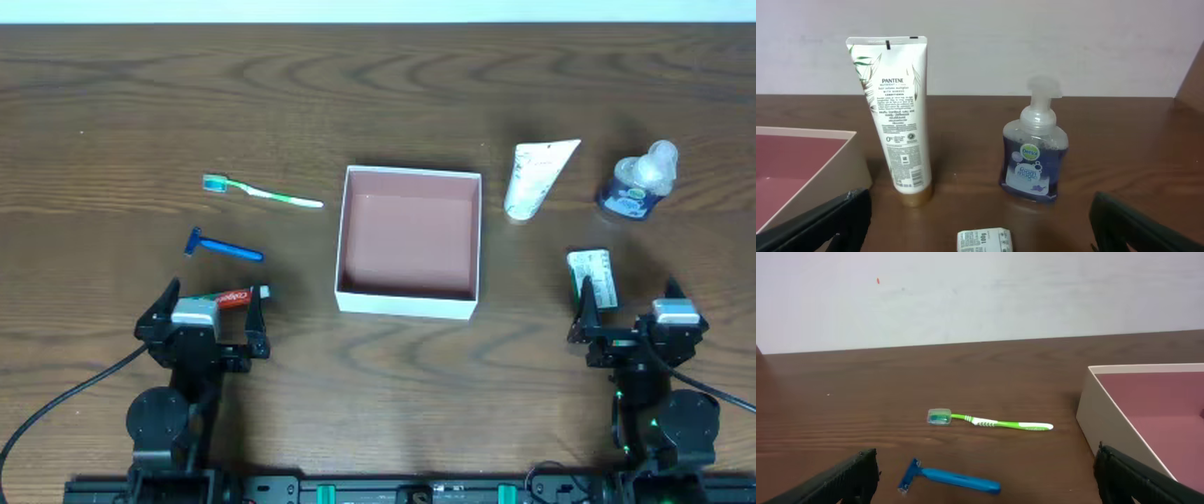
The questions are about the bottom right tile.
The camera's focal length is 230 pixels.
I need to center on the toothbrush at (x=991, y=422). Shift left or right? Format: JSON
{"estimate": "right"}

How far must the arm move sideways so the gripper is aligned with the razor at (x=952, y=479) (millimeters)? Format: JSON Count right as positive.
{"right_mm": -33}

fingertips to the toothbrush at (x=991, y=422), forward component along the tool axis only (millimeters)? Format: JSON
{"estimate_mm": 210}

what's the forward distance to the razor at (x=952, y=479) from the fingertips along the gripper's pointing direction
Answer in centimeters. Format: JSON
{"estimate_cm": 11.1}

